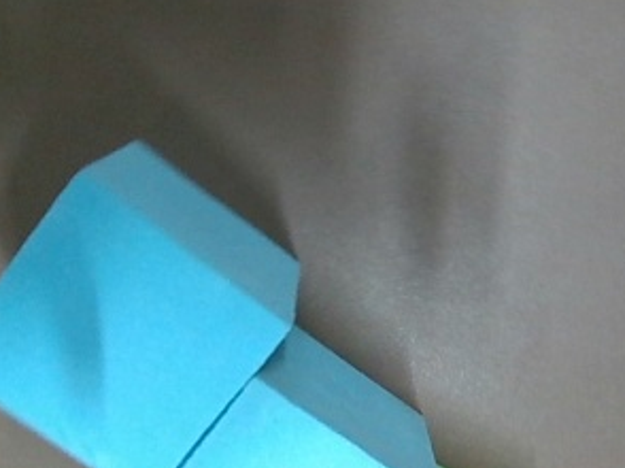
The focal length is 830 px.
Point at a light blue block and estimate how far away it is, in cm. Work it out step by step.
Location: (143, 303)
Edge pixels: (26, 244), (231, 399)
Size in the image = √((231 − 26)² + (399 − 244)²) = 257 px
Actual size ≈ 5.9 cm
Depth = focal length × actual size ÷ size in the image = 830 × 5.9 ÷ 257 = 19.1 cm
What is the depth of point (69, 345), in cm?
19.0
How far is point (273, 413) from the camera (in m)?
0.197
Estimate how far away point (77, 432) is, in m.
0.195
